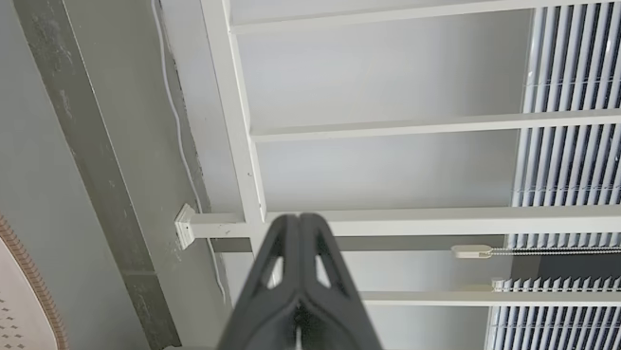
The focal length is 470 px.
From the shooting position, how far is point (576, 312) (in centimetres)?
110.5

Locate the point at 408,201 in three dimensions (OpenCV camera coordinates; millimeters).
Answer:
(241, 66, 1167)

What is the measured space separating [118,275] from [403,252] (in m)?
0.685

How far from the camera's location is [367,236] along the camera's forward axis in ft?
3.835

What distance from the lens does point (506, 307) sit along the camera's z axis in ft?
3.605

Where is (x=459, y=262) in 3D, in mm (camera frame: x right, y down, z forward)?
(367, 216, 1160)

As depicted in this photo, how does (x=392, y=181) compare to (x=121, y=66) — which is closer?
(x=121, y=66)

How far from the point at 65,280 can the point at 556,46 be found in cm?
87.2

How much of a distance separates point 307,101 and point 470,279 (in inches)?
23.64

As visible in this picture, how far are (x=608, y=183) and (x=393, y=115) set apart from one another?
1.461ft

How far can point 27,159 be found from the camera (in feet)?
2.099

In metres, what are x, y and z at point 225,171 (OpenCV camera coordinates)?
(-0.214, -0.010, 1.160)

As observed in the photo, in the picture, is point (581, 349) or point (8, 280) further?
point (581, 349)

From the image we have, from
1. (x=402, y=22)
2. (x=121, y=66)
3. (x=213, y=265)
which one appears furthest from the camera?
(x=213, y=265)

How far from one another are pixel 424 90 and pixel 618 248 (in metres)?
0.574

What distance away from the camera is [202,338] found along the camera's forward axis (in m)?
1.068

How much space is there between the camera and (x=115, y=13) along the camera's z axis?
763 mm

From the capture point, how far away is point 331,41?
1.015 m

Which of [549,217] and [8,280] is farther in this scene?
[549,217]

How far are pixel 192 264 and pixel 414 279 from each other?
0.572 metres

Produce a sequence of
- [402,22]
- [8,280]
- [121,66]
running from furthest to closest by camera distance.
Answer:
[402,22]
[121,66]
[8,280]

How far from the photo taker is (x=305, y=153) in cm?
112.8

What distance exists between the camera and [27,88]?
650 mm
